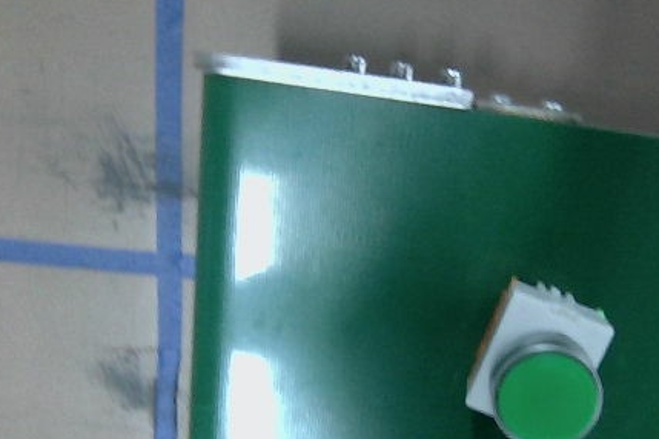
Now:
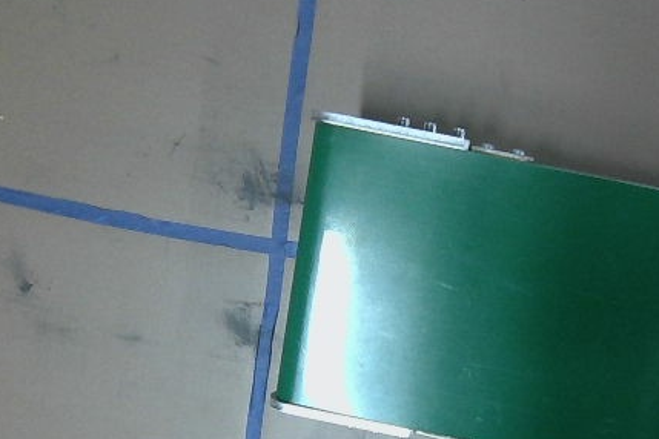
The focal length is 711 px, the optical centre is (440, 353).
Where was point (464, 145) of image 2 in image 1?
[464, 100]
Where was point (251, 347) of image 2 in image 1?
[145, 411]
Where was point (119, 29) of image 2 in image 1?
out of view
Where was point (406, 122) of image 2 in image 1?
[360, 64]
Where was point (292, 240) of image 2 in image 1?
[189, 253]
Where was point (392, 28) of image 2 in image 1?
out of view
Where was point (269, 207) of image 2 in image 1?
[148, 206]
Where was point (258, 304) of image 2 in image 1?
[149, 350]
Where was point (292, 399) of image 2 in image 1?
out of view
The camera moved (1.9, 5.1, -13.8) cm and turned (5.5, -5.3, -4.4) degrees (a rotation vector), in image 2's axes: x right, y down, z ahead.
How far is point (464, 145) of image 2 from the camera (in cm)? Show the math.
In image 1: (464, 100)
Lens distortion: small
Without the rotation = (464, 100) rotated by (-5.5, 5.3, 4.4) degrees = (545, 178)
Shift in x = 545 - 464 = 81 px
Pixels from centre = 545 - 440 = 105 px
Depth = (focal length · move right - pixels from centre · move ahead) / shift = (711 · 1.9 - 105 · (-13.8)) / 81 = (1350.9 - (-1449)) / 81 = 2799.9 / 81 = 34.6 cm
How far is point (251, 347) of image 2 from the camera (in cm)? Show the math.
In image 1: (145, 411)
Lens distortion: small
Without the rotation = (145, 411) rotated by (-5.5, 5.3, 4.4) degrees = (211, 457)
Shift in y = 457 - 347 = 110 px
Pixels from centre = 457 - 353 = 104 px
Depth = (focal length · move down - pixels from centre · move ahead) / shift = (711 · 5.1 - 104 · (-13.8)) / 110 = (3626.1 - (-1435.2)) / 110 = 5061.3 / 110 = 46.0 cm
